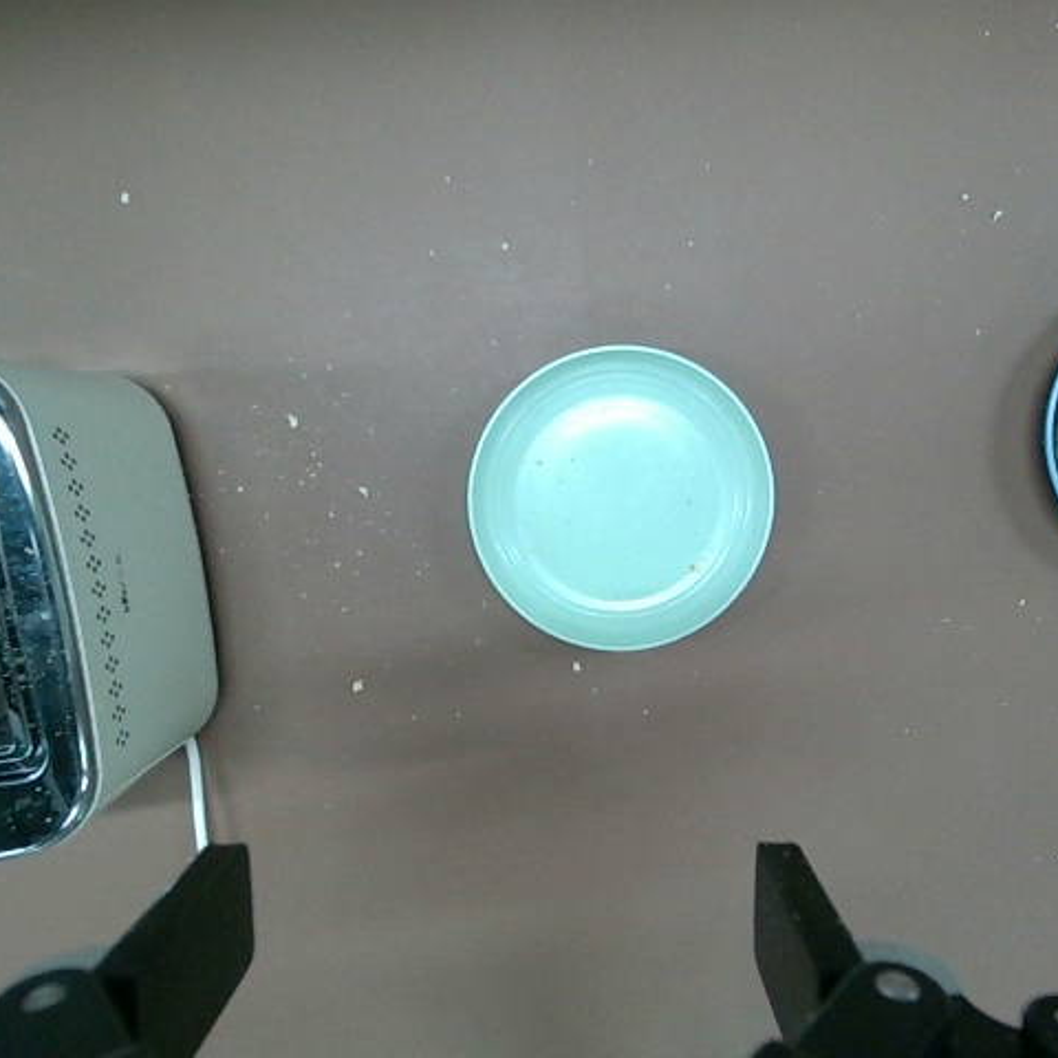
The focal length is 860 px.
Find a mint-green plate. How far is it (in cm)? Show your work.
Pixel: (620, 474)
Edges: (468, 498), (772, 498)
Apparent span = 772 - 468 = 304 px
Actual span ~ 19.9 cm
Depth = focal length * actual span / apparent span = 860 * 19.9 / 304 = 56.3 cm
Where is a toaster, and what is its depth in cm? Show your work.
Pixel: (31, 644)
Edges: (33, 366), (33, 851)
Apparent span = 851 - 366 = 485 px
Actual span ~ 24.2 cm
Depth = focal length * actual span / apparent span = 860 * 24.2 / 485 = 42.9 cm
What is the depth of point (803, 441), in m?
0.577
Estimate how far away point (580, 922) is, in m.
0.615
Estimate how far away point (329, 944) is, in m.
0.615
